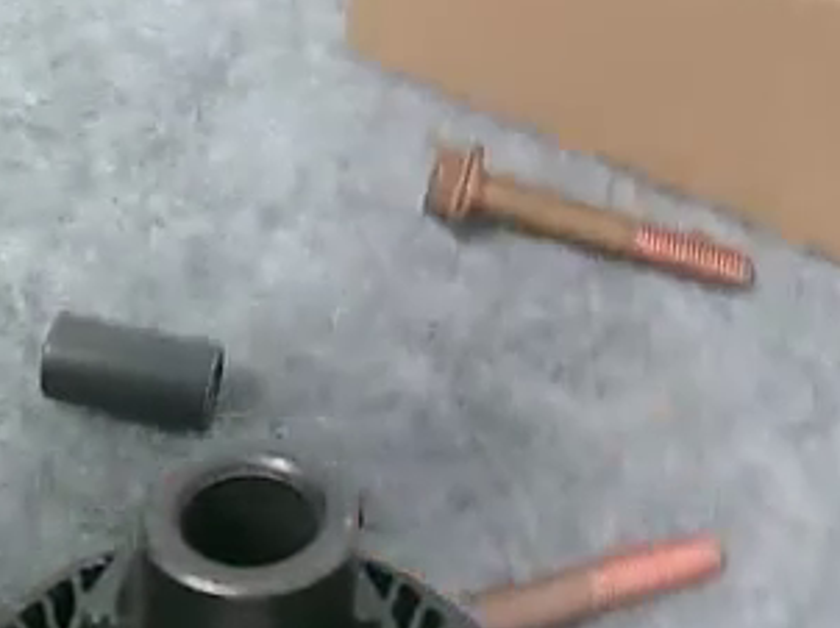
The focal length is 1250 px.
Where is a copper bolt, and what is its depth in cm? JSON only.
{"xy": [468, 193], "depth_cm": 27.6}
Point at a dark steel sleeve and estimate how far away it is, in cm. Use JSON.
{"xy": [134, 373], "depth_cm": 24.8}
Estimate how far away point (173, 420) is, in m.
0.252
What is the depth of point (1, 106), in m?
0.299
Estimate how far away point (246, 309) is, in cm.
27.6
